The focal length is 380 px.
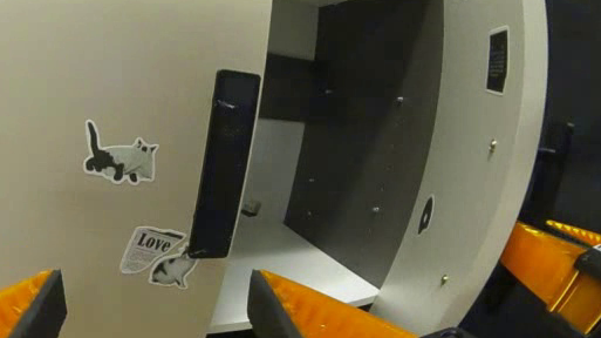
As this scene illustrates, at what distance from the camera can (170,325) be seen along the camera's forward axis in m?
0.293

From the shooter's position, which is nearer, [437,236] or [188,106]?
[188,106]

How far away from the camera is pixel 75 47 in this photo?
0.614 feet

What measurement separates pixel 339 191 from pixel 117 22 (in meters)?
0.435

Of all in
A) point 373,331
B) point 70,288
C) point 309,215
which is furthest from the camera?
point 309,215

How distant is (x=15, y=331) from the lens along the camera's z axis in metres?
0.082

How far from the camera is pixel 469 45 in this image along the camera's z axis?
364mm

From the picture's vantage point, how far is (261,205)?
656 mm

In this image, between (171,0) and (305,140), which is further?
(305,140)

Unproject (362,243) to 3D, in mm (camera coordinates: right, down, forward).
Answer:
(92, 116, 514)

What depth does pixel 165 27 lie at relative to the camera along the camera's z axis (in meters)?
0.215

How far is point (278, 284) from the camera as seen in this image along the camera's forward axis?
14.6 cm

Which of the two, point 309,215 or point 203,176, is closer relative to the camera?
point 203,176

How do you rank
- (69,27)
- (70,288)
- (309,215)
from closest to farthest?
(69,27) < (70,288) < (309,215)

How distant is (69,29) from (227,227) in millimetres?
180

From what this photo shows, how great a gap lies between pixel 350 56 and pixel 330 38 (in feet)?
0.225

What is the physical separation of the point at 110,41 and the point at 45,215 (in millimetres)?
142

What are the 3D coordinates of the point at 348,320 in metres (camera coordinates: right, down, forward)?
(0.021, 0.058, 0.119)

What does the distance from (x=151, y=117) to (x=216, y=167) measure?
5.7cm

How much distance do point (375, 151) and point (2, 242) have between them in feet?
1.452

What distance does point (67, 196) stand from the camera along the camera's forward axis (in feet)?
0.699

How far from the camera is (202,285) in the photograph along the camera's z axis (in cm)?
29.2

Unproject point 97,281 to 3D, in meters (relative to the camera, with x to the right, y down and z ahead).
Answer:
(-0.144, 0.103, 0.245)
